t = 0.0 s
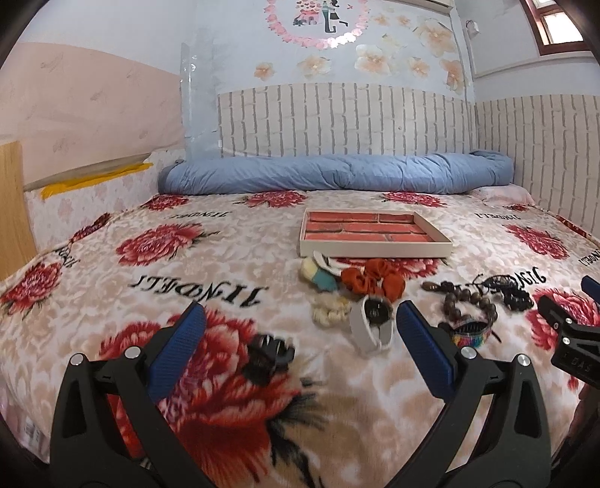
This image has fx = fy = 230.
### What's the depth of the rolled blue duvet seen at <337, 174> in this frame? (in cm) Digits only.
102.5

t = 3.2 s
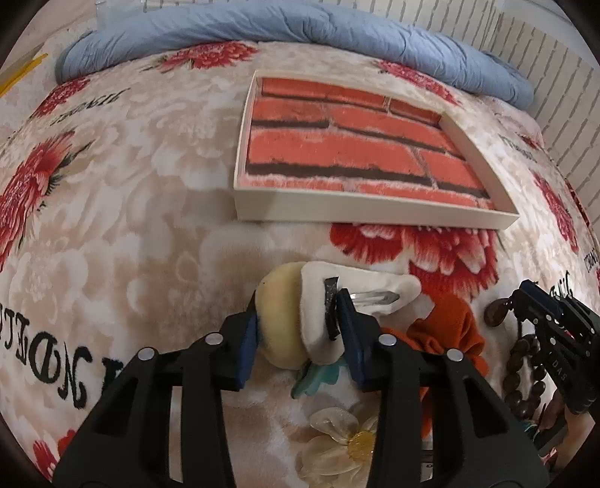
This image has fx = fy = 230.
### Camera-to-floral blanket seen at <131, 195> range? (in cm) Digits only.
16.5

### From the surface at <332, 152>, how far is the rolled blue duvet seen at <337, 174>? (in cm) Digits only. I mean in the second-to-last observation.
45.3

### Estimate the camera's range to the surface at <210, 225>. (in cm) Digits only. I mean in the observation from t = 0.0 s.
65.2

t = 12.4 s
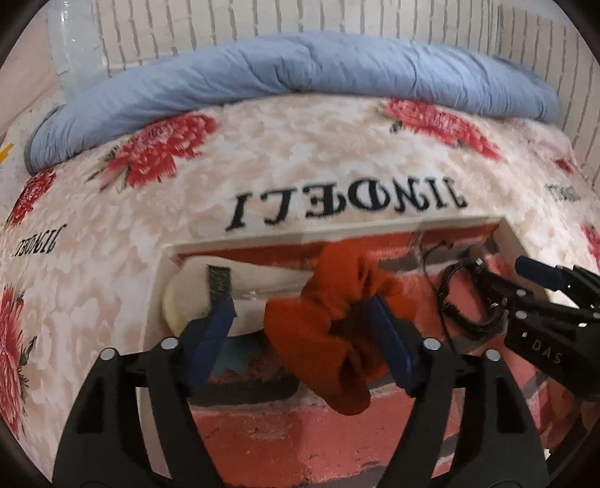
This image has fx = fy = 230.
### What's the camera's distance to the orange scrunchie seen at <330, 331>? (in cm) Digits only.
11.3

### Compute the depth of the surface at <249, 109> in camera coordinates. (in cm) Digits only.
40.2

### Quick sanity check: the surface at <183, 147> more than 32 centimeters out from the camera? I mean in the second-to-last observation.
No.

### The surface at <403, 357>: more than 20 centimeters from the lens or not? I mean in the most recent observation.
No.

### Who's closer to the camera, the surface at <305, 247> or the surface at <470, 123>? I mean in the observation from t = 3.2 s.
surface at <305, 247>

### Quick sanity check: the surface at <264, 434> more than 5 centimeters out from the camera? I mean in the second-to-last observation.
Yes.

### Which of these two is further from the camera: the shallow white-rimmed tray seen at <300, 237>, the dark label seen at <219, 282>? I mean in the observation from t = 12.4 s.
shallow white-rimmed tray

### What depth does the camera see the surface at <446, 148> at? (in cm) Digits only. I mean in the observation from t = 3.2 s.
28.9

